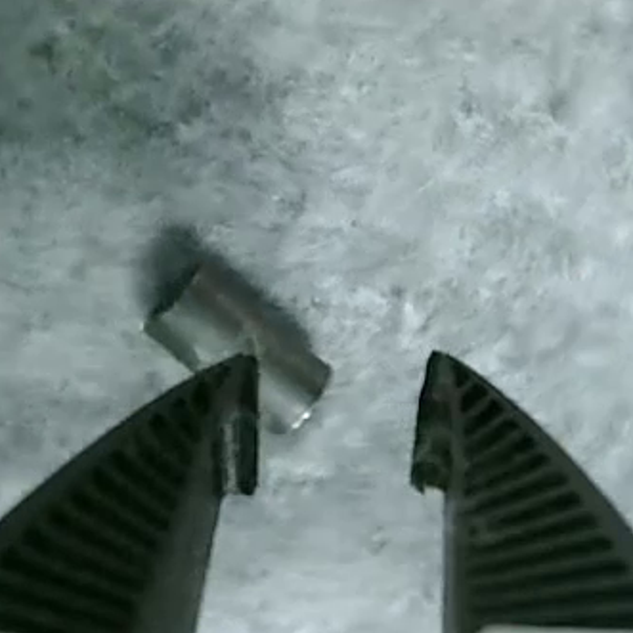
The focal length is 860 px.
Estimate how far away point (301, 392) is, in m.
0.16
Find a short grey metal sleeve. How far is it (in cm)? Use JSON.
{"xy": [213, 320], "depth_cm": 15.9}
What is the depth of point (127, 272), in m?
0.17
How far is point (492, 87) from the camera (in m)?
0.19
